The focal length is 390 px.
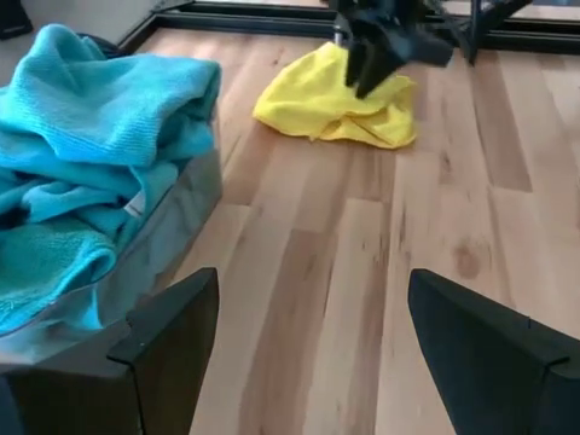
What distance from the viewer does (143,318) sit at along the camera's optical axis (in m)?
0.07

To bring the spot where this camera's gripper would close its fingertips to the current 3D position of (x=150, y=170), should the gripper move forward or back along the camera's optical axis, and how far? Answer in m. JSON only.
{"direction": "forward", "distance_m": 0.147}

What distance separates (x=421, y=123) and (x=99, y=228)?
1.207 ft

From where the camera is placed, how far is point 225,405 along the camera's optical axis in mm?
256

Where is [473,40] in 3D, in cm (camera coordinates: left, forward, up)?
(-26.6, 57.2, 25.8)

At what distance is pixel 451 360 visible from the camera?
85mm

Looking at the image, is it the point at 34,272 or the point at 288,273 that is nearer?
the point at 34,272

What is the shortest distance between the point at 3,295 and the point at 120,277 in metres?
0.07

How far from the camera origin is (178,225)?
313 mm

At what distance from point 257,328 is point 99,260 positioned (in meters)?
0.13

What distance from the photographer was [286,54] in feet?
1.93

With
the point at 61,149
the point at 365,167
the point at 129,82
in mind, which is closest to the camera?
the point at 61,149

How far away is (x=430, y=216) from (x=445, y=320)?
0.962 ft

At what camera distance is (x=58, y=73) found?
26.6 centimetres

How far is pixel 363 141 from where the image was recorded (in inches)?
17.32

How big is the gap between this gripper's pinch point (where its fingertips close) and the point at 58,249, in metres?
0.18

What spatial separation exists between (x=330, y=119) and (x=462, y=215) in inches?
6.76

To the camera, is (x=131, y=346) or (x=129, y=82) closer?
(x=131, y=346)

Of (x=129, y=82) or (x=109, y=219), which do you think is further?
(x=129, y=82)

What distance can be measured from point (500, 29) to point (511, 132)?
9.35 inches

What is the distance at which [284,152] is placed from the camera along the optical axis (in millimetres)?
431

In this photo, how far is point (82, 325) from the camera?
0.23 meters

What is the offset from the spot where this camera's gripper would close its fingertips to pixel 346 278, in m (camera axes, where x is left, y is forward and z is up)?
(-0.037, 0.211, -0.030)

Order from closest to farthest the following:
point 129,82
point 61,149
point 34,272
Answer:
point 34,272 → point 61,149 → point 129,82

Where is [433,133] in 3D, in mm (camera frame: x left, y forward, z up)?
(-163, 448, 95)

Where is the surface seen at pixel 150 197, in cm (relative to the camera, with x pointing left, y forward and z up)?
(9.2, 25.6, 1.3)

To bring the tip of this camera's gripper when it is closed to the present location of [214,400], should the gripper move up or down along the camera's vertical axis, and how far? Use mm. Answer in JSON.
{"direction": "down", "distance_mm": 102}
